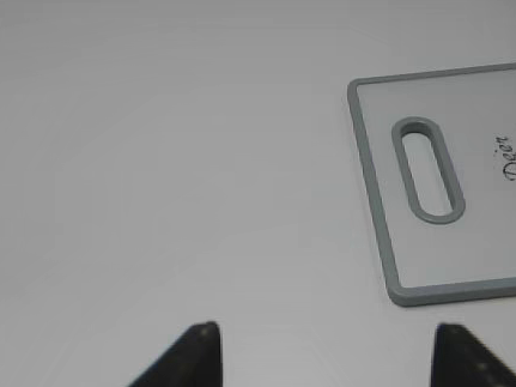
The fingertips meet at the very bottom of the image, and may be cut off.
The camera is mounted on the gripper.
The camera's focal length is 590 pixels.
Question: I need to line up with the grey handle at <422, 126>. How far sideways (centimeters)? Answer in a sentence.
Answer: Laterally, the grey handle at <422, 126> lies away from the gripper tips by 8.4 centimeters right.

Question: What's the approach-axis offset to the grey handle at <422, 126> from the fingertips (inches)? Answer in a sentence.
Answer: For the fingertips to be even with the grey handle at <422, 126>, the arm must advance 14.8 inches.

